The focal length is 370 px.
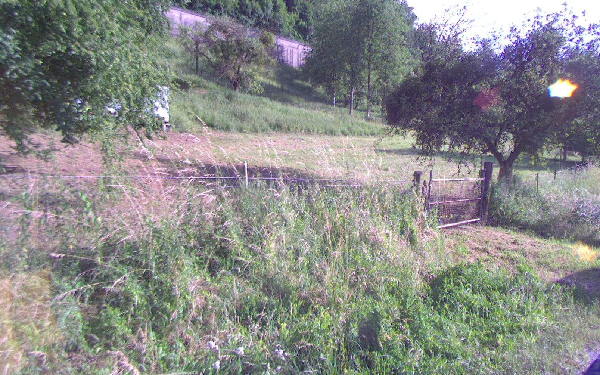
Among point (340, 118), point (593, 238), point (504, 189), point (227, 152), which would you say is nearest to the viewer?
point (593, 238)

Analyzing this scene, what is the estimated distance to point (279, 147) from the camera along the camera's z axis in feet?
76.2

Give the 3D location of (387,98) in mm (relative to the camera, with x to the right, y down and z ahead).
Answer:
(3586, -3536, 15020)

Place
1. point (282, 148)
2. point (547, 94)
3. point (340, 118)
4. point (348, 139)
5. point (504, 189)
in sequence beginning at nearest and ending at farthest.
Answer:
1. point (504, 189)
2. point (547, 94)
3. point (282, 148)
4. point (348, 139)
5. point (340, 118)

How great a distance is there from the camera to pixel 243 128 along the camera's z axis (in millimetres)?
27866

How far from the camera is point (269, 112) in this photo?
31.1m

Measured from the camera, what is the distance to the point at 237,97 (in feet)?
103

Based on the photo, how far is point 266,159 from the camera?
1753cm

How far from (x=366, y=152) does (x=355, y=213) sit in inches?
780

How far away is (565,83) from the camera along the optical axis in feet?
37.8

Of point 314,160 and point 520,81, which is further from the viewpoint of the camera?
point 314,160

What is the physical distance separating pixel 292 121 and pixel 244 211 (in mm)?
26909

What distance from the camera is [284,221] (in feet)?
16.4

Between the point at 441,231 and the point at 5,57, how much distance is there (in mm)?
8147

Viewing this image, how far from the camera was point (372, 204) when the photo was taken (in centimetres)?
653

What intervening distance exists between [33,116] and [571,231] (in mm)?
13032

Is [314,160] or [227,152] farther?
[314,160]

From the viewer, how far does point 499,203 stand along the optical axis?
10324 millimetres

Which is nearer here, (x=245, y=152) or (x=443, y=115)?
(x=443, y=115)

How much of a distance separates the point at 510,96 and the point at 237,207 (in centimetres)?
1340

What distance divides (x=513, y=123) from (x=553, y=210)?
11.2ft

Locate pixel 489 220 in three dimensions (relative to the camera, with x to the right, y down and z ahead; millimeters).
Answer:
(5250, 888, 10144)

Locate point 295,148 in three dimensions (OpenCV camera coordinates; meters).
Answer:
(-0.31, -2.47, 23.91)
